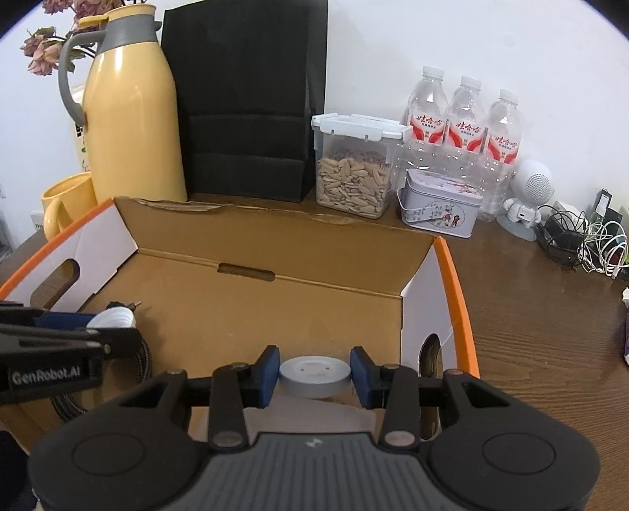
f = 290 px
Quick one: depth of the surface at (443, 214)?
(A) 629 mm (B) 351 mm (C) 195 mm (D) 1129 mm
(B)
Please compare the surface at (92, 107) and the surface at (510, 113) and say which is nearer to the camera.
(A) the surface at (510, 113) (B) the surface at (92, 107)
(B)
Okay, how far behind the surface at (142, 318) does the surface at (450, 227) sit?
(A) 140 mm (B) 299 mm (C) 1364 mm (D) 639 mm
(A)
